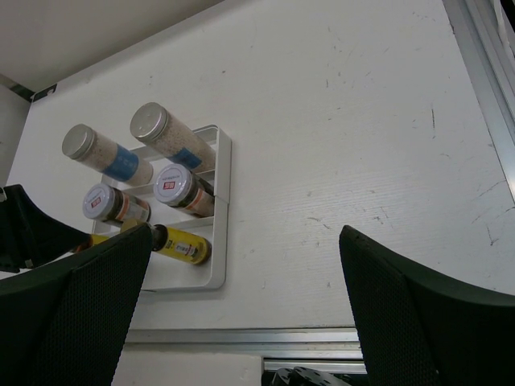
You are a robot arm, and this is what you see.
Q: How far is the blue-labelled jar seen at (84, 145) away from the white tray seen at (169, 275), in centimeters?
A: 24.4 cm
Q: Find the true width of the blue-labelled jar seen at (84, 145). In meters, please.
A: 0.056 m
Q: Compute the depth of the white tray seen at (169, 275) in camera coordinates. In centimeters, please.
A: 51.7 cm
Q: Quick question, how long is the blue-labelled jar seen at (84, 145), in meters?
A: 0.155 m
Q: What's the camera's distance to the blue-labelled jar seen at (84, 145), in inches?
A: 19.0 in
